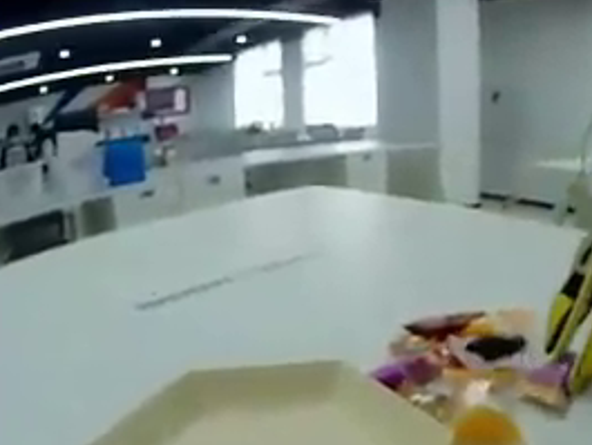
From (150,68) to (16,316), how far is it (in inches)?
258.66

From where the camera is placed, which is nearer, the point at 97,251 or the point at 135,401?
the point at 135,401

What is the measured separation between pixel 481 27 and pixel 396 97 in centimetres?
149.9

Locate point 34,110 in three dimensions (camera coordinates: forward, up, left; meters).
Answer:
(5.852, 1.766, 3.696)

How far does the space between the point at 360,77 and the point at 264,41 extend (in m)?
1.715

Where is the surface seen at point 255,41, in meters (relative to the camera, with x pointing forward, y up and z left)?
(6.479, 2.630, 0.645)

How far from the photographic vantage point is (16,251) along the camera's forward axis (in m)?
3.003

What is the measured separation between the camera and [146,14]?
4876mm

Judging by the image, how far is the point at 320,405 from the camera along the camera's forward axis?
317mm

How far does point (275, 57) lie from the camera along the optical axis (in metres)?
6.228

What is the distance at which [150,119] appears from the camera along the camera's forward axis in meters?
5.378

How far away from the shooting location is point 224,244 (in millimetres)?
847

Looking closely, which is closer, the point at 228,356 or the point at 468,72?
the point at 228,356

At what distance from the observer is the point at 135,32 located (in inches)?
234.38

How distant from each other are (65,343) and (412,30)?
4634 mm

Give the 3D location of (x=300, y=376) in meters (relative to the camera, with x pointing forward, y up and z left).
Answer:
(0.327, -0.110, -0.002)

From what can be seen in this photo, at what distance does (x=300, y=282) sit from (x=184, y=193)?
212.5 centimetres

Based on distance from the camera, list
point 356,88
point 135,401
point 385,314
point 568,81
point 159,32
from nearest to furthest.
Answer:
point 135,401, point 385,314, point 568,81, point 356,88, point 159,32

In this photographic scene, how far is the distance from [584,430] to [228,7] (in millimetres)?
6124

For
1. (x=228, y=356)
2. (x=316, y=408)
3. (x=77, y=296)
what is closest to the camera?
(x=316, y=408)

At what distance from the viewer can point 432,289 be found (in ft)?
1.787

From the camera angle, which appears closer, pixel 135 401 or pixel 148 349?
pixel 135 401

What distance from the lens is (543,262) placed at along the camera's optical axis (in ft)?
2.024
